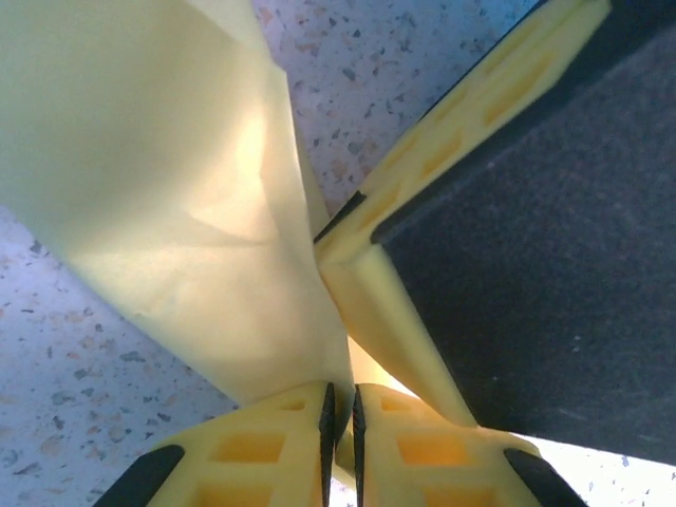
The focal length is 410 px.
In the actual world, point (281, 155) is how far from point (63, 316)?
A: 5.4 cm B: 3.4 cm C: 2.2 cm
A
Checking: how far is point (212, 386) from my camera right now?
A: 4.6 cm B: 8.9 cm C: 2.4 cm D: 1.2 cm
B
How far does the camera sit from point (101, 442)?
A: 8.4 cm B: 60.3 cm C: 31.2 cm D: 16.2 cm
A
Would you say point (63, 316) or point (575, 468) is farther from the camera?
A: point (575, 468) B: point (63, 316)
A
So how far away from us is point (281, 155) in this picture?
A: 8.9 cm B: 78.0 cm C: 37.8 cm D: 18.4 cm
A
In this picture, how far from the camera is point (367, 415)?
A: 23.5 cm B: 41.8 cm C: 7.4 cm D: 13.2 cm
C
